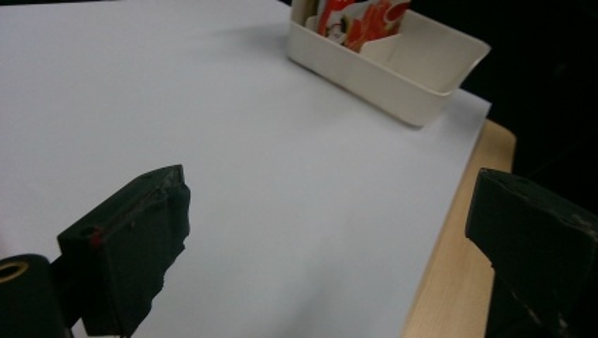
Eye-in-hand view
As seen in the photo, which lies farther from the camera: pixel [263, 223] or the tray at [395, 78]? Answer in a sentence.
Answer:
Of pixel [263, 223] and the tray at [395, 78], the one farther from the camera is the tray at [395, 78].
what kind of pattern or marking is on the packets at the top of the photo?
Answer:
red and white printed design
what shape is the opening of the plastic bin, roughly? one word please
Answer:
rectangular
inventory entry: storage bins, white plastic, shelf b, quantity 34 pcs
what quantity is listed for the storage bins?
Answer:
the listed quantity is 34 pcs.
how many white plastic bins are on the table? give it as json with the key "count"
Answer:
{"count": 1}
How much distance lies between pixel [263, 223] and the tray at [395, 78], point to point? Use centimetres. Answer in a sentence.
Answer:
The tray at [395, 78] lies at a distance from pixel [263, 223] of about 23 cm.
